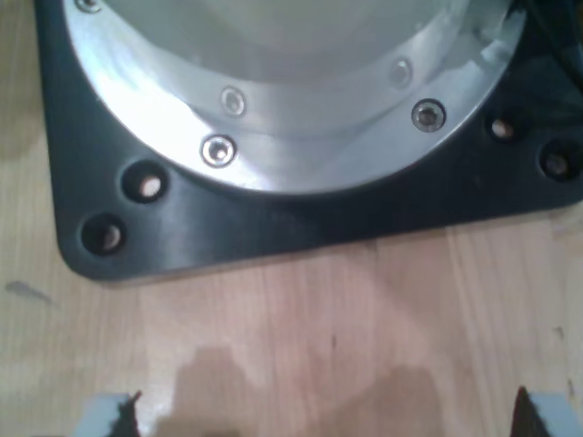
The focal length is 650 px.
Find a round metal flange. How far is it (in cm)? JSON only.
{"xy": [336, 133], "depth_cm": 16.3}
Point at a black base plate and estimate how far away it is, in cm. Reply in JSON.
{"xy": [200, 224], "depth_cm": 17.3}
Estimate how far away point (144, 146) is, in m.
0.176
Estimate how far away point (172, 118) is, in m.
0.165
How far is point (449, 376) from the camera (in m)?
0.171
